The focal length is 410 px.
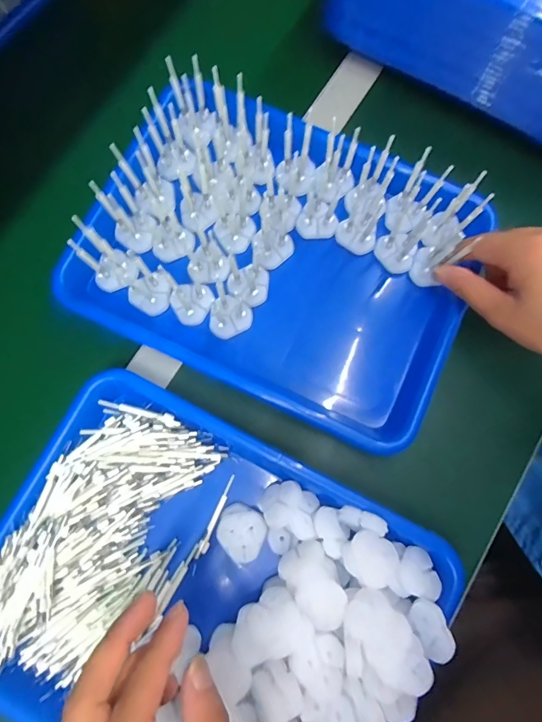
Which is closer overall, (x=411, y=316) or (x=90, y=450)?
(x=90, y=450)

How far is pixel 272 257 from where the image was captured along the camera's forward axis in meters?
0.370

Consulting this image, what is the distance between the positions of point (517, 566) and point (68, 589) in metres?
0.355

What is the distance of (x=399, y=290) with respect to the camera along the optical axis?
0.378 m

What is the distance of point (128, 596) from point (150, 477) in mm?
87

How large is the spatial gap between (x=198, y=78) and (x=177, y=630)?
40.7 centimetres

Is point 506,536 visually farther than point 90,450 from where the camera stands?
Yes

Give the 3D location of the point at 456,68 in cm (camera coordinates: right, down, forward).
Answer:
(16.7, -26.3, 36.9)

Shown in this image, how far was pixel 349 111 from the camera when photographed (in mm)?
406

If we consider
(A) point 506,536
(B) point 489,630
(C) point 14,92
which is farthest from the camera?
(C) point 14,92

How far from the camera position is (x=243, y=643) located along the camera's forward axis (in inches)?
11.28

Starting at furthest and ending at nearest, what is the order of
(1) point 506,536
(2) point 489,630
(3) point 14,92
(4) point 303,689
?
(3) point 14,92
(1) point 506,536
(2) point 489,630
(4) point 303,689

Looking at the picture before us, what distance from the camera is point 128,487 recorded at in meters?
0.321

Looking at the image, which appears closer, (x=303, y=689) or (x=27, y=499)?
(x=303, y=689)

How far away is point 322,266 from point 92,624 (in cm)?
34.3

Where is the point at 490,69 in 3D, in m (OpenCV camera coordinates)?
(0.190, -0.252, 0.355)

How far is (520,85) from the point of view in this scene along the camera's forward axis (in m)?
0.351

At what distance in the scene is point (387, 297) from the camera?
38.2 cm

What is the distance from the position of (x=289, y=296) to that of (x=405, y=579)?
25.1cm

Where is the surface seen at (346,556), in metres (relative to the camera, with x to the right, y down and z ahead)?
(0.056, 0.145, 0.303)

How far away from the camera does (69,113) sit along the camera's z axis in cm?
50.8

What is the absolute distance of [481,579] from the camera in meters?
0.366

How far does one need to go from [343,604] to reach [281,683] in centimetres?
6.8
